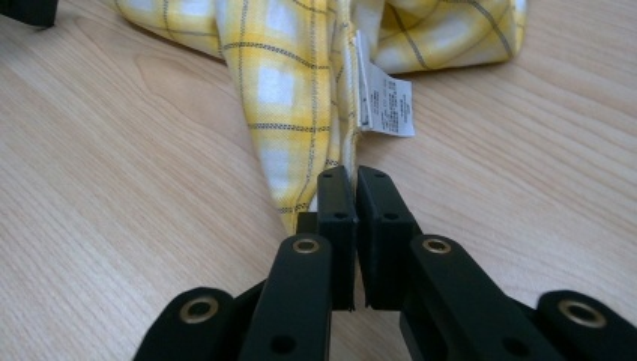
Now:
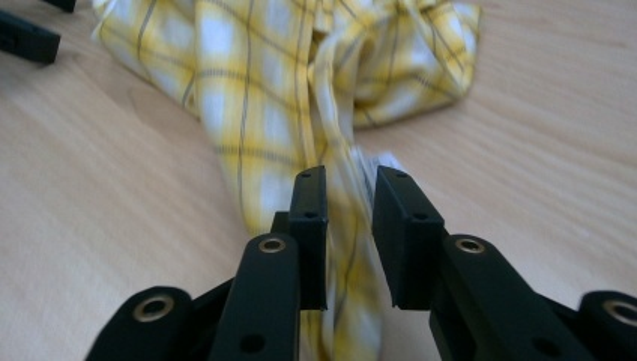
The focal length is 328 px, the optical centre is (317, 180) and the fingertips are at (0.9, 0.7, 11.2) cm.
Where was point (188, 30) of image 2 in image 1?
out of view
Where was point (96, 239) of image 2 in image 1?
[103, 221]
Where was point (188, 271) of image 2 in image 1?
[204, 256]
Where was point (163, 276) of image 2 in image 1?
[176, 260]
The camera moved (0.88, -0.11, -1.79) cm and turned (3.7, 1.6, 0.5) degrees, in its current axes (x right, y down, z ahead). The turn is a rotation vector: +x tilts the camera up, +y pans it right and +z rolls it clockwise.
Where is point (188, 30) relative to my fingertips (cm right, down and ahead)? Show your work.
Same point in image 1: out of view, so can't triangulate
Depth ≈ 18.3 cm
Right of the camera = (x − centre x) × depth / focal length = (188 − 317) × 18.3 / 328 = -7.2 cm
Down from the camera = (y − centre y) × depth / focal length = (30 − 180) × 18.3 / 328 = -8.4 cm
Offset = (right, down, depth) − fingertips = (-7.2, -8.4, 18.3) − (0.9, 0.7, 11.2) = (-8.1, -9.1, 7.1) cm
Between the fingers? no
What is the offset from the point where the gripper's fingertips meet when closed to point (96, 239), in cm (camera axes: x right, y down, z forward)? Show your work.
Same point in image 1: (103, 221)
Lens distortion: small
Corrected for the turn = (103, 221) rotated by (-3.7, -1.6, -0.5) degrees = (88, 246)
Disparity in x = 88 − 96 = -8 px, too small to triangulate
Depth ≈ 14.2 cm
Right of the camera = (x − centre x) × depth / focal length = (96 − 317) × 14.2 / 328 = -9.6 cm
Down from the camera = (y − centre y) × depth / focal length = (239 − 180) × 14.2 / 328 = 2.6 cm
Offset = (right, down, depth) − fingertips = (-9.6, 2.6, 14.2) − (0.9, 0.7, 11.2) = (-10.5, 1.9, 3.0) cm
Between the fingers? no
